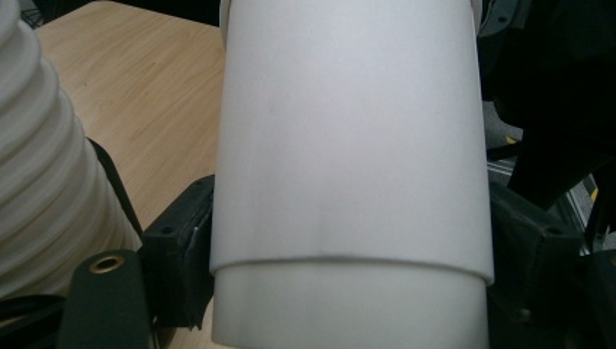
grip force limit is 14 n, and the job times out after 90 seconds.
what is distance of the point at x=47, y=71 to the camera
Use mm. 100mm
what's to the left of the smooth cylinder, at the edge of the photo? a ridged white object
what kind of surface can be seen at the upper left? it's a light wood-look tabletop.
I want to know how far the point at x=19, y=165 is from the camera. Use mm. 91mm
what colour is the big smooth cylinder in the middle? white
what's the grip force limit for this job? 14 n
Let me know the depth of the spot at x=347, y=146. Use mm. 61mm
